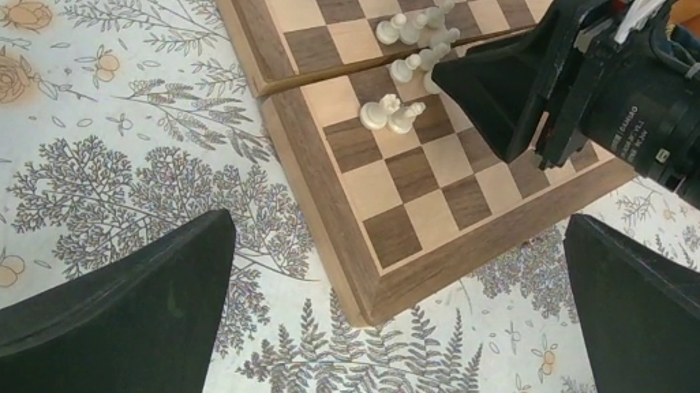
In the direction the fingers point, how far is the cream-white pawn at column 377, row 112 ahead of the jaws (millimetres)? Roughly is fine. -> About 171 millimeters.
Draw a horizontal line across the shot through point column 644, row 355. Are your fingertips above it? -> Yes.
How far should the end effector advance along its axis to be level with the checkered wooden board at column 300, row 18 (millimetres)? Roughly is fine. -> About 214 millimeters.
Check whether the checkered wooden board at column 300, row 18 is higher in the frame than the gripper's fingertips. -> Yes.
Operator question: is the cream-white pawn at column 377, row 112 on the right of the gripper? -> No.
